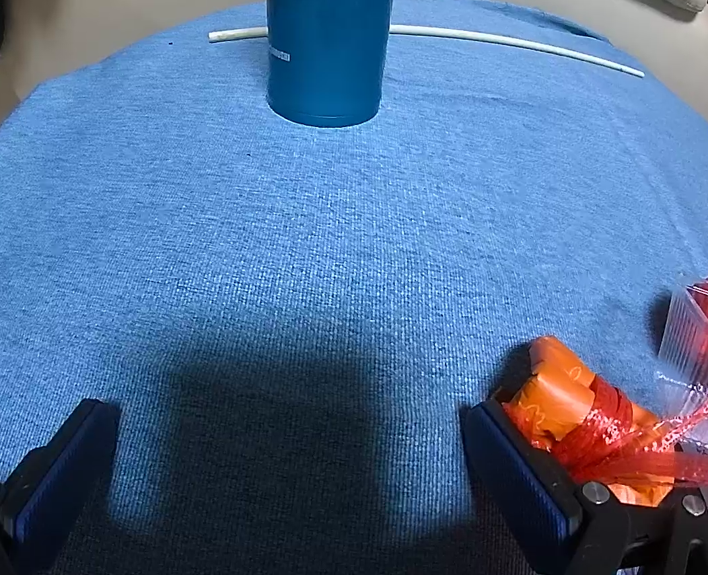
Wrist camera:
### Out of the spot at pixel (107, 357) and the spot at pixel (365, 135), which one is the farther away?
the spot at pixel (365, 135)

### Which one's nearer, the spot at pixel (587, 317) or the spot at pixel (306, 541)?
the spot at pixel (306, 541)

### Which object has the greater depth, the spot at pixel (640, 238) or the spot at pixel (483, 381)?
the spot at pixel (640, 238)

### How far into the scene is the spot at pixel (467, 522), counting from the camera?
10 cm

